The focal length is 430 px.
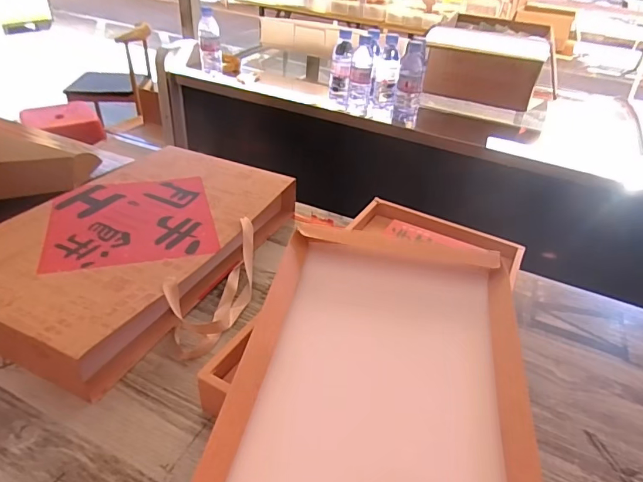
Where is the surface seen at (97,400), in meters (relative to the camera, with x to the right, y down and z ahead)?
(-0.261, 0.185, 0.511)

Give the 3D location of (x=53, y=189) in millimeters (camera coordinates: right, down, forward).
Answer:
(-503, -98, 827)

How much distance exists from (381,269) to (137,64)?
233.6 centimetres

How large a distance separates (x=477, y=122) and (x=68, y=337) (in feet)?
3.78

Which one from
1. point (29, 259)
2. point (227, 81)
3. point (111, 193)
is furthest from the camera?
point (227, 81)

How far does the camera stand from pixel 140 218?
710mm

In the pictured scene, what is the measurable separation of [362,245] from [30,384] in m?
0.45

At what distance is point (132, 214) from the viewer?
0.72 metres

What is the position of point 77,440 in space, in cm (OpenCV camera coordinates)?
(-26.1, 21.4, 47.1)

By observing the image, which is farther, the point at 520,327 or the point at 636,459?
the point at 520,327

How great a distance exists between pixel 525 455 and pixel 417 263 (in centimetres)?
27.7

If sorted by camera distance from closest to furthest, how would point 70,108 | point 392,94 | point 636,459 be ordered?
point 636,459
point 392,94
point 70,108

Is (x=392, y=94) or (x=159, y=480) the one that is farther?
(x=392, y=94)

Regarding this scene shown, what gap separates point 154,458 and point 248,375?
0.14 meters

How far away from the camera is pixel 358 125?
115.4cm

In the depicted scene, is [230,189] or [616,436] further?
[230,189]

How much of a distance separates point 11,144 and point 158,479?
975 mm

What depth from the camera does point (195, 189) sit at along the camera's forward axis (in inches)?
31.17

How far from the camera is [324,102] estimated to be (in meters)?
1.20

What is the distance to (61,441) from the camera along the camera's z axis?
46.9cm

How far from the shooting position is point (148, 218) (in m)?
0.71

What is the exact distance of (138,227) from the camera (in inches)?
27.12

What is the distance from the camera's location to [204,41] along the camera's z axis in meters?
1.26
